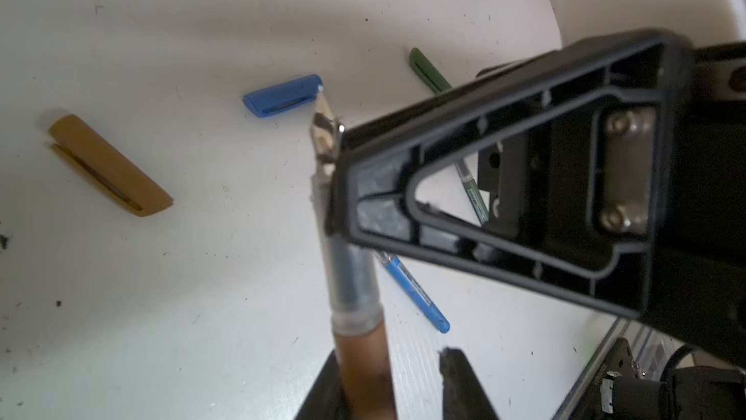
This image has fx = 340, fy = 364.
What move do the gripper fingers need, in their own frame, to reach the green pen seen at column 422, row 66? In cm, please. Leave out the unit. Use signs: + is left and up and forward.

(-2.7, +2.5, +28.5)

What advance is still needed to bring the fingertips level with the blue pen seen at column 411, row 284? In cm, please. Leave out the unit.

14.1

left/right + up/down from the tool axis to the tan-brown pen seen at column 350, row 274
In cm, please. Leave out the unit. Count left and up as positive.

(+0.9, +4.0)

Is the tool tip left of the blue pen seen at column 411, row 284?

yes

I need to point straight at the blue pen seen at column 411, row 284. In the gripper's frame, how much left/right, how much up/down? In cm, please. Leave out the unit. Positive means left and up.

(-1.2, -10.4)

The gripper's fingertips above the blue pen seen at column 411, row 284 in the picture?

no

